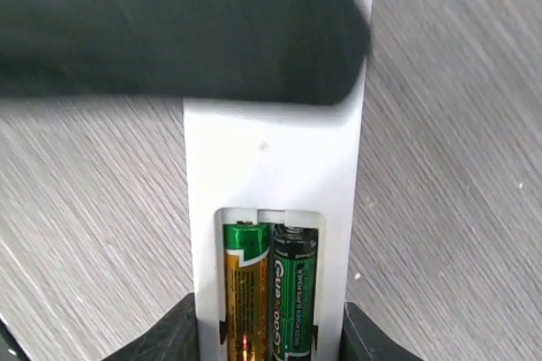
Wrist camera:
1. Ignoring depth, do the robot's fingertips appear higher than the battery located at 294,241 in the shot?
no
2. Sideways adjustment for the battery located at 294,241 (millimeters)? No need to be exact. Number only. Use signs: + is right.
6
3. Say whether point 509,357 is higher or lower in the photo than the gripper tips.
lower
